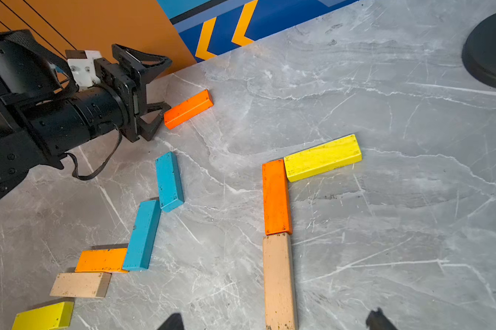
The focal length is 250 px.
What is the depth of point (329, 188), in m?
0.296
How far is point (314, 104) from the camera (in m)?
0.361
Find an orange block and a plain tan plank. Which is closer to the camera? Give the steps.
Orange block: at (199, 103), depth ≈ 42.8 cm
Plain tan plank: at (280, 298), depth ≈ 24.7 cm
Depths: 24.7 < 42.8
Closer to the camera: plain tan plank
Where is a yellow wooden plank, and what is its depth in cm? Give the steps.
Position in the image: (317, 160)
Opposite edges: (286, 170), (358, 146)
Span in the image = √((358 - 286)² + (170 - 146)²) = 76 px
Real span ≈ 8.9 cm
Depth = focal length × real span / span in the image = 250 × 8.9 / 76 = 29.3 cm
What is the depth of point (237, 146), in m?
0.375
